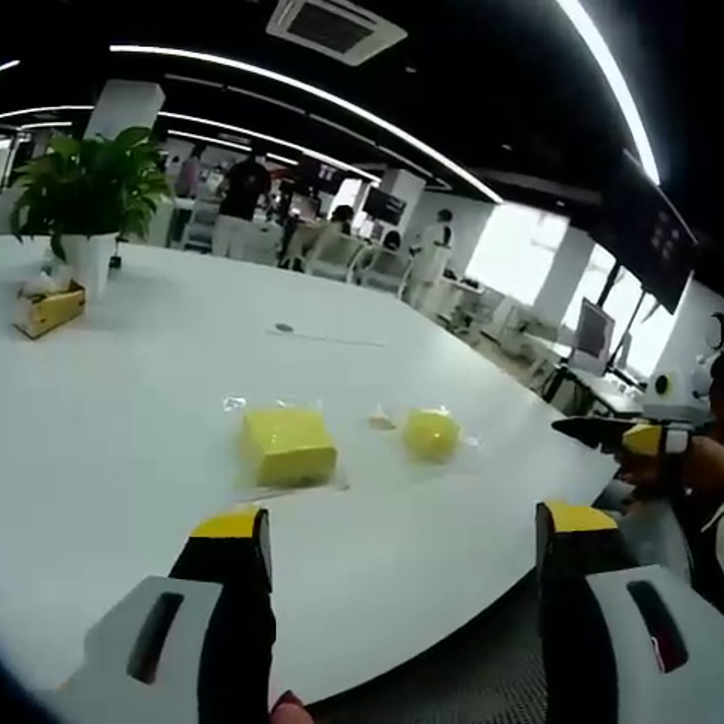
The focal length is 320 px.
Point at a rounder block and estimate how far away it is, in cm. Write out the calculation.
Position in the image: (430, 435)
Edges: (403, 436), (460, 436)
Span in pixels = 460 − 403 = 57 px
Physical span ≈ 8.1 cm
Depth = focal length × physical span ÷ span in pixels = 320 × 8.1 ÷ 57 = 45.5 cm
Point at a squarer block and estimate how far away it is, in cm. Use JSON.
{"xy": [288, 447], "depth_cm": 28.2}
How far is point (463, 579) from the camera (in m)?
0.25
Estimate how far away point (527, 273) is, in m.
5.12
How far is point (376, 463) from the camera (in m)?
0.38
